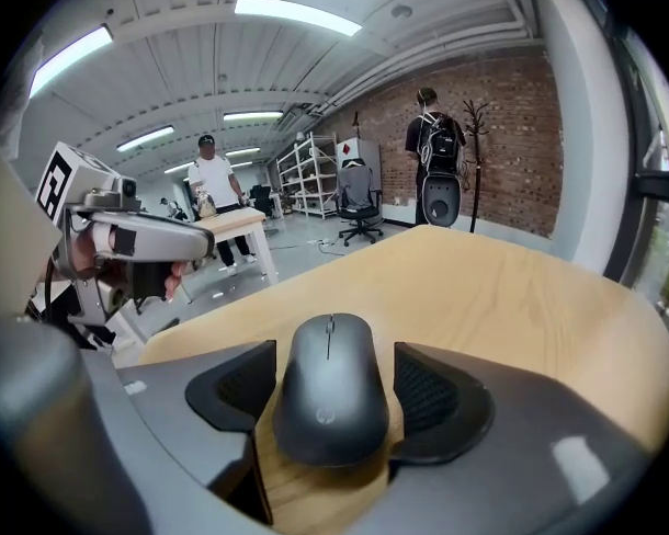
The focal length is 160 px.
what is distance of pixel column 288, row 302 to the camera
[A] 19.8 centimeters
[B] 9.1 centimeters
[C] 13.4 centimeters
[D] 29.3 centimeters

[A] 19.8 centimeters

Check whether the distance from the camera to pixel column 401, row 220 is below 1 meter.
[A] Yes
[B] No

[B] No

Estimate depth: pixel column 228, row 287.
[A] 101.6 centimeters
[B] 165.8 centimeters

[B] 165.8 centimeters

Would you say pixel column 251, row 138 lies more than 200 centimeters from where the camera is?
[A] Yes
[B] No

[A] Yes

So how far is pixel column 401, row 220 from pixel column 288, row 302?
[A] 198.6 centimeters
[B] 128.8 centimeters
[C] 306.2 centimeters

[C] 306.2 centimeters

